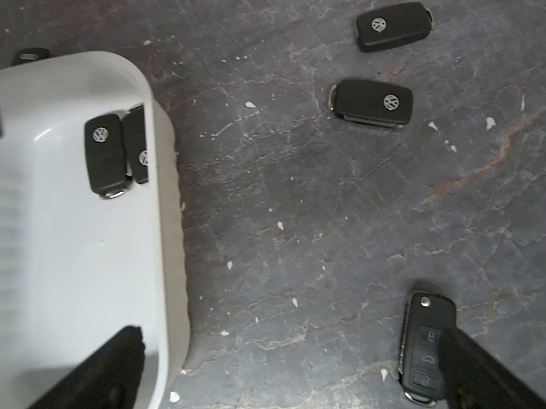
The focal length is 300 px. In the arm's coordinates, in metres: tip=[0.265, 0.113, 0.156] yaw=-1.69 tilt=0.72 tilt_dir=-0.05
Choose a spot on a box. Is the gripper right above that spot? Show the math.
Box: at (32, 247)
Where the gripper would land: (308, 287)
Gap right in the picture ≈ -0.233 m
Gap up in the picture ≈ 0.027 m
Picture right, in the arm's axes = (cos(yaw), sin(yaw)) = (cos(-1.69), sin(-1.69)) = (-0.119, -0.993)
Picture up, in the arm's axes = (-sin(yaw), cos(yaw)) = (0.993, -0.119)
Move = gap right × picture right + gap up × picture up = -0.233 × (-0.119, -0.993) + 0.027 × (0.993, -0.119) = (0.055, 0.228) m
New position = tip + move = (0.265, 0.113) + (0.055, 0.228) = (0.320, 0.341) m
Distance to move = √(0.055² + 0.228²) = 0.235 m
Lined up (within 0.02 m)? 0.235 ≥ 0.02, so no
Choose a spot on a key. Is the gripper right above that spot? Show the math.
Key: at (424, 341)
Where the gripper would land: (308, 287)
Gap right in the picture ≈ 0.081 m
Gap up in the picture ≈ -0.031 m
Picture right, in the arm's axes = (cos(yaw), sin(yaw)) = (cos(-1.69), sin(-1.69)) = (-0.119, -0.993)
Picture up, in the arm's axes = (-sin(yaw), cos(yaw)) = (0.993, -0.119)
Move = gap right × picture right + gap up × picture up = 0.081 × (-0.119, -0.993) + (-0.031) × (0.993, -0.119) = (-0.040, -0.077) m
New position = tip + move = (0.265, 0.113) + (-0.040, -0.077) = (0.225, 0.036) m
Distance to move = √((-0.040)² + (-0.077)²) = 0.087 m
Lined up (within 0.02 m)? 0.087 ≥ 0.02, so no
